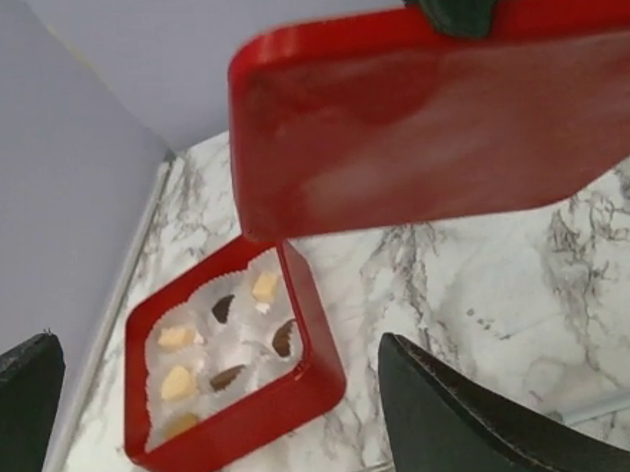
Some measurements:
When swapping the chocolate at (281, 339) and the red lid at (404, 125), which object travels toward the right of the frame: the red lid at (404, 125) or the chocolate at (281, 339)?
the chocolate
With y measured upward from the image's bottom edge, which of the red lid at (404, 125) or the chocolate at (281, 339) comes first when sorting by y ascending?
the chocolate
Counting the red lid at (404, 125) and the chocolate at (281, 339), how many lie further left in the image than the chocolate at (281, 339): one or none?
none
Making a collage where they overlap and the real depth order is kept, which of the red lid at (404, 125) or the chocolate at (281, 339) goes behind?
the chocolate
